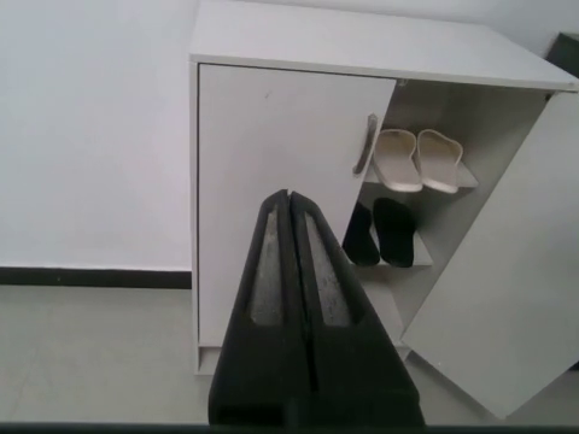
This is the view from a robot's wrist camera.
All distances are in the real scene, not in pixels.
Between the spot at pixel (515, 207) and the spot at pixel (565, 274), the distance is 12.8 cm.
A string stretched from the spot at pixel (461, 109) to the spot at pixel (22, 291) would measure 117.5 cm.
Of the spot at pixel (22, 291) and the spot at pixel (251, 42), the camera is closer to the spot at pixel (251, 42).
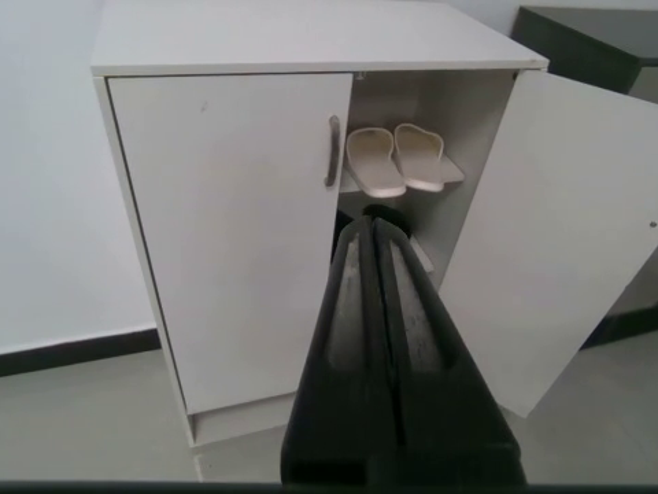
Between the spot at pixel (177, 357) and the spot at pixel (602, 413), the distance is 103.1 cm.
A string stretched from the spot at pixel (551, 393) to the spot at pixel (565, 463) would measure 16.4 cm.
Of the spot at pixel (565, 463) and the spot at pixel (564, 67), the camera is closer to the spot at pixel (564, 67).
